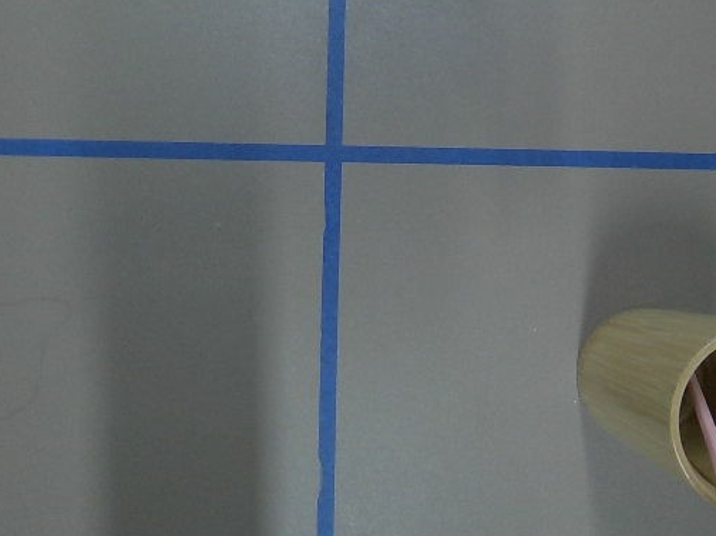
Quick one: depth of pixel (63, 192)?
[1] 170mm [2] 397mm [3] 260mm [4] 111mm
2
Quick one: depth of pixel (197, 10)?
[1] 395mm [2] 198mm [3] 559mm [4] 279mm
1
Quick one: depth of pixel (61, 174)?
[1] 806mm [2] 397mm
2
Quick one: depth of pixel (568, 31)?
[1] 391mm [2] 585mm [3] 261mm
1
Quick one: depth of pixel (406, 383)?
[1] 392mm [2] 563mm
1
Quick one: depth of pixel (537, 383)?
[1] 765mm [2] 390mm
2
